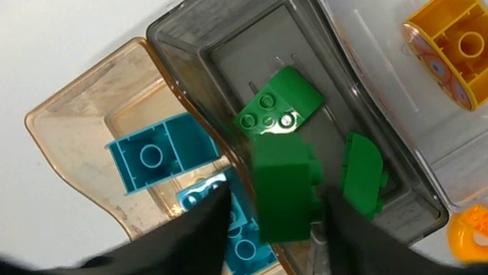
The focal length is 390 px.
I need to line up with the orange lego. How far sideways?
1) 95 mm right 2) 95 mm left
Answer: 1
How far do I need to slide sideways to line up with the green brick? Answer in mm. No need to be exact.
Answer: 3 mm right
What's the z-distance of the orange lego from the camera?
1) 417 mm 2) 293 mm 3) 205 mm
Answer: 3
